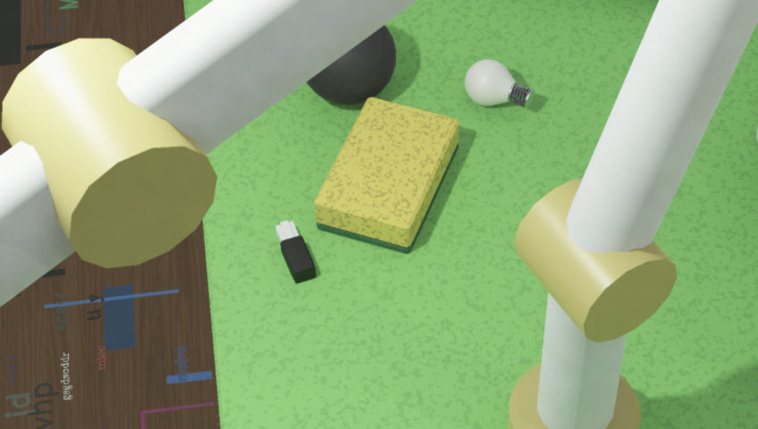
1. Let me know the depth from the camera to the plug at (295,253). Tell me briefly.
It's about 1051 millimeters away.
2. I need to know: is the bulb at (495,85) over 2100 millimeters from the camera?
no
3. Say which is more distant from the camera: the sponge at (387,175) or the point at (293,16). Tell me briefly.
The sponge at (387,175).
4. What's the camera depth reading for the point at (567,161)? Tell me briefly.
I'd say 1113 millimeters.
